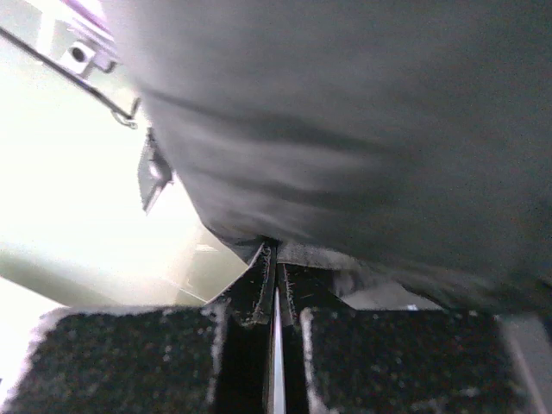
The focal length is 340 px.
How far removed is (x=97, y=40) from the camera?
0.608 metres

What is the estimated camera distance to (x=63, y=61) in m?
0.605

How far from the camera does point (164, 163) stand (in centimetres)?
62.5

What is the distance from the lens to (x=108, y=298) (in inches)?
68.87

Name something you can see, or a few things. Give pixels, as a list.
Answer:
- fabric hem [345,129]

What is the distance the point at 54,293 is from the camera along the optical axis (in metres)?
1.710
